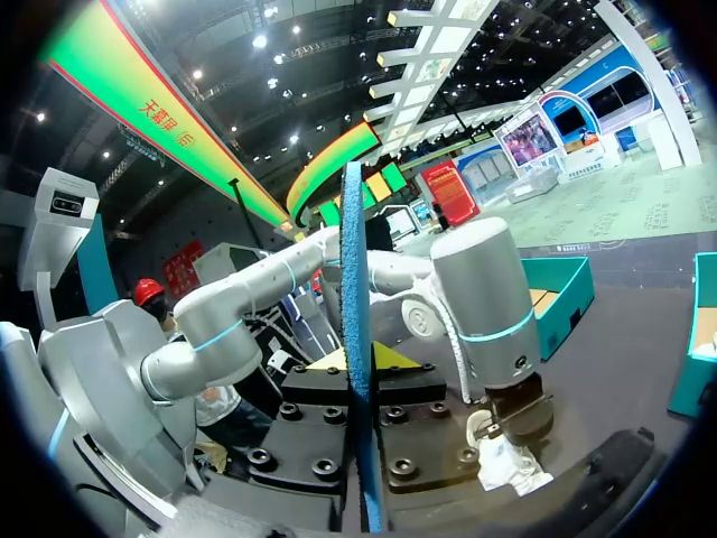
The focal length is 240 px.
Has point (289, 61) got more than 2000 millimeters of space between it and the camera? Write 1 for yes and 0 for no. 1
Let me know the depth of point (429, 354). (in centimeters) Estimated at 82.3 centimeters.
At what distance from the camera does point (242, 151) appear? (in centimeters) The camera is 615.8 centimeters from point (242, 151).
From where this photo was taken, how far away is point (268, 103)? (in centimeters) About 499.5 centimeters.
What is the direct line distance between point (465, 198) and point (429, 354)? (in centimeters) About 740.1 centimeters, straight-line.
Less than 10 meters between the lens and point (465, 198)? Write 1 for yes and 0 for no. 1
